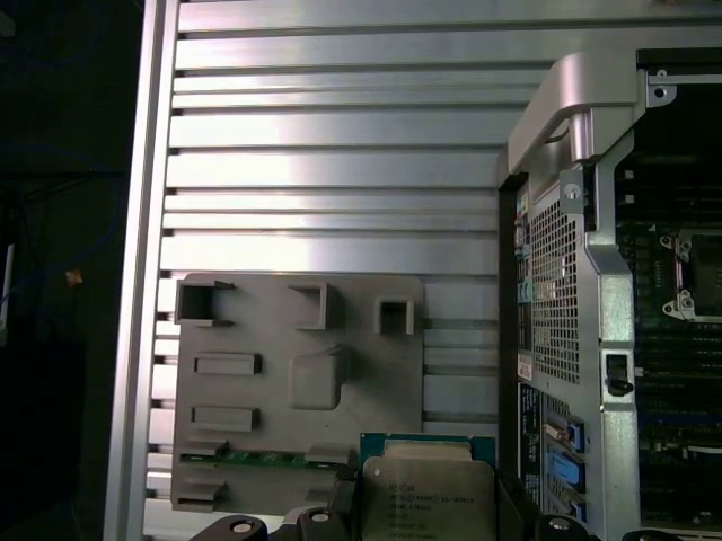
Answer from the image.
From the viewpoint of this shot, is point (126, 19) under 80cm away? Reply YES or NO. NO
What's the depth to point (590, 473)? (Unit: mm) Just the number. 223
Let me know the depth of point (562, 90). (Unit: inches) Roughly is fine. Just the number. 9
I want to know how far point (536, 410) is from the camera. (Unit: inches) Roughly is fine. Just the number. 14
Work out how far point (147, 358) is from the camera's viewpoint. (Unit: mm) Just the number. 409
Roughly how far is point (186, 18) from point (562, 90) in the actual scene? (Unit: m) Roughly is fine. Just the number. 0.38
